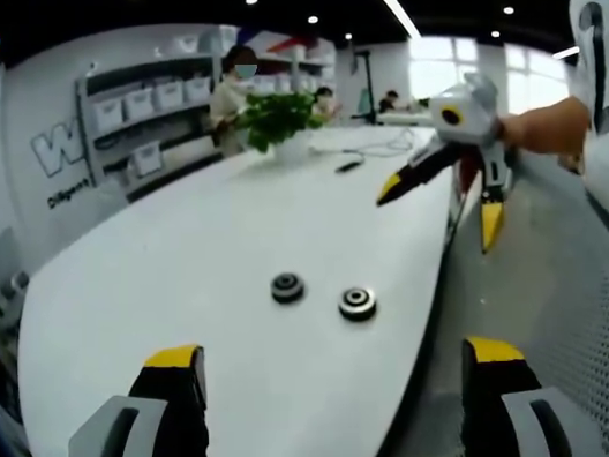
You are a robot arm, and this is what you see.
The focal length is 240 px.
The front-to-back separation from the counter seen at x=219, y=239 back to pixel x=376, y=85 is 388.7 centimetres.
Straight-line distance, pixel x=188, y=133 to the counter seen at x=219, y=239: 261.4 centimetres.
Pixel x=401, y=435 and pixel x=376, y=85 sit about 546.3 centimetres from each other.
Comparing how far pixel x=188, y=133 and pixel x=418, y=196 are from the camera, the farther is pixel x=188, y=133.
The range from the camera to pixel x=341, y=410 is 16.3 centimetres.
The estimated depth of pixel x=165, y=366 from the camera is 7.6 centimetres.
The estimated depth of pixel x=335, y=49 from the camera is 426.0 centimetres.
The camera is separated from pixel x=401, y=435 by 13.1 centimetres.
